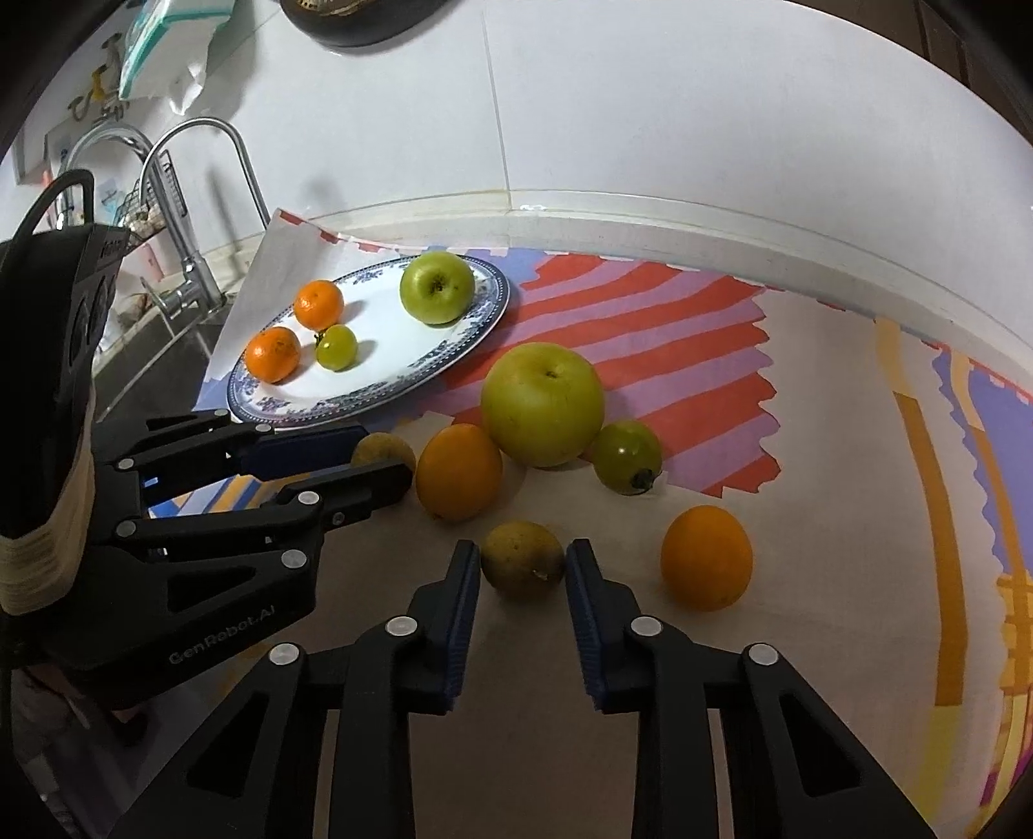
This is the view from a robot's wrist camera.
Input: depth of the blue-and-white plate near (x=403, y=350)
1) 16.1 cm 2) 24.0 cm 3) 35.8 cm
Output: 2
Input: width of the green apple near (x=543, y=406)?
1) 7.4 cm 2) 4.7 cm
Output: 2
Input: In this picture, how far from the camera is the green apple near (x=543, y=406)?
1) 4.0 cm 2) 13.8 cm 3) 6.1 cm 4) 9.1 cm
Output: 2
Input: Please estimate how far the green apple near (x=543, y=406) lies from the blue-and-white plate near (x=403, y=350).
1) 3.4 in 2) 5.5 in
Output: 2
